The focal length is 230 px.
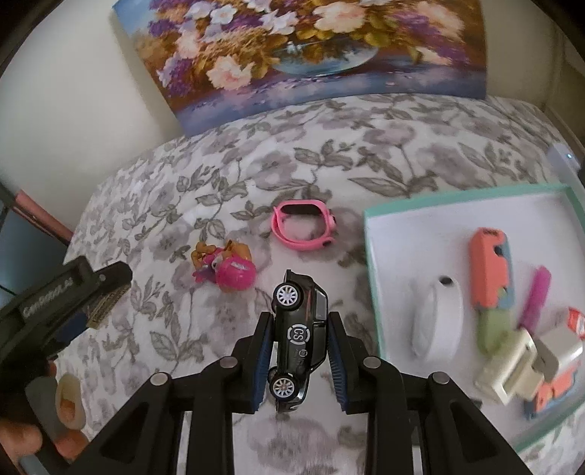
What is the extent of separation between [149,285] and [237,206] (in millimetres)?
161

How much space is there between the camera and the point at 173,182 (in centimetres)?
36.0

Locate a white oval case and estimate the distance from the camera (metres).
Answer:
(436, 320), 0.113 metres

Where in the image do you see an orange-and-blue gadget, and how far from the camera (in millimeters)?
(491, 271), 131 millimeters

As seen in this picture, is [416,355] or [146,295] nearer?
[416,355]

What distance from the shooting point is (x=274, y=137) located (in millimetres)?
319

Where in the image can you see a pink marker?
[534,297]

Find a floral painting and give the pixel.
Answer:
(300, 44)

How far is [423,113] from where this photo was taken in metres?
0.263

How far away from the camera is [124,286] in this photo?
14.0cm

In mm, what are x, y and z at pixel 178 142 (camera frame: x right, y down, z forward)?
(-253, -217, 443)

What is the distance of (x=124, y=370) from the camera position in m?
0.213

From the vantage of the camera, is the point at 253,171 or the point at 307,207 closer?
the point at 307,207

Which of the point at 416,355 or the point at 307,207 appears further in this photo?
the point at 307,207

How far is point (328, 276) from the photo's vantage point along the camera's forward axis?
0.198m

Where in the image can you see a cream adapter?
[519,365]

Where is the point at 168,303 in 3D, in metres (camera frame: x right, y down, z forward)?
(-0.148, 0.075, 0.240)

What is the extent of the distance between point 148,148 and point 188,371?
59.3 cm

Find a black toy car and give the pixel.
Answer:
(298, 339)

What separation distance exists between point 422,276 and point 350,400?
14.4cm

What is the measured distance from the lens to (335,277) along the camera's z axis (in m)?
0.196

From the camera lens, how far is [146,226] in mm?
330

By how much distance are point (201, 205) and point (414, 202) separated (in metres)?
0.256
